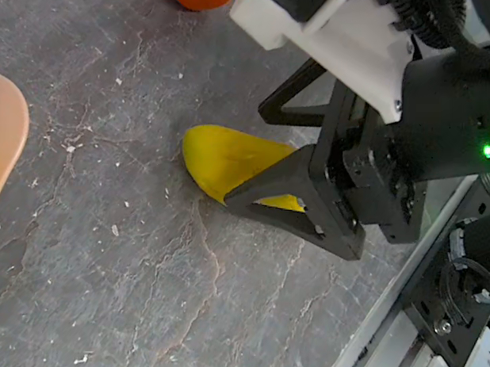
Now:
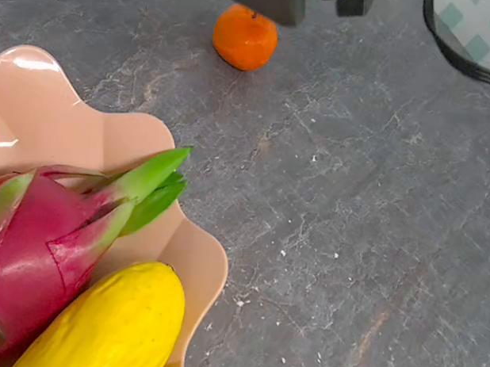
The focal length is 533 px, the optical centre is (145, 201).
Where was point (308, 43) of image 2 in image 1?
out of view
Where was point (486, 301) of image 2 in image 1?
hidden
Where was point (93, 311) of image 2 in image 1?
out of view
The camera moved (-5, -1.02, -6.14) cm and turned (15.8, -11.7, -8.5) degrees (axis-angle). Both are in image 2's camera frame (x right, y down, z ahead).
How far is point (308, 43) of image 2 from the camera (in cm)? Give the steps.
Same point in image 1: out of view, so can't triangulate
Depth by eye ~ 59.1 cm
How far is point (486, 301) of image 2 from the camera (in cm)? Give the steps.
Same point in image 1: hidden, so can't triangulate
Depth by eye ~ 48.5 cm
